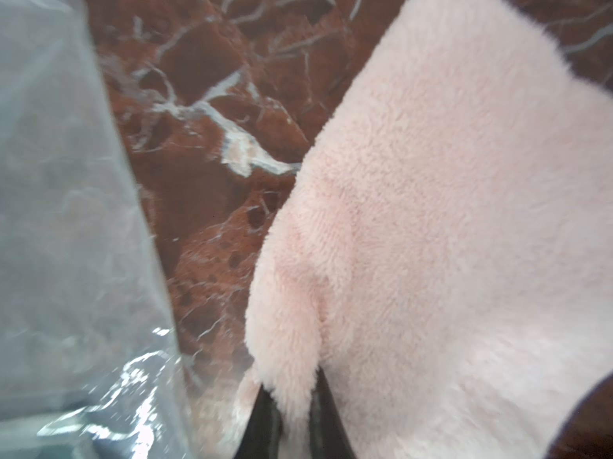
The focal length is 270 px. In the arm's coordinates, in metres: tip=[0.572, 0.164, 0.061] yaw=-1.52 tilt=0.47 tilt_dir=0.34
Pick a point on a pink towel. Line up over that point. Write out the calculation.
Pink towel: at (525, 202)
Spot straight below the gripper: (295, 376)
Offset right in the picture ≈ 0.099 m
Offset up in the picture ≈ 0.061 m
Picture right, in the arm's axes = (cos(yaw), sin(yaw)) = (cos(-1.52), sin(-1.52)) = (0.051, -0.999)
Picture up, in the arm's axes = (-sin(yaw), cos(yaw)) = (0.999, 0.051)
Move = offset right × picture right + offset up × picture up = 0.099 × (0.051, -0.999) + 0.061 × (0.999, 0.051) = (0.066, -0.096) m
Target = tip + move = (0.572, 0.164) + (0.066, -0.096) = (0.638, 0.068) m
Distance to move = √(0.066² + (-0.096)²) = 0.116 m
Already lined up (within 0.02 m)? 0.116 ≥ 0.02, so no
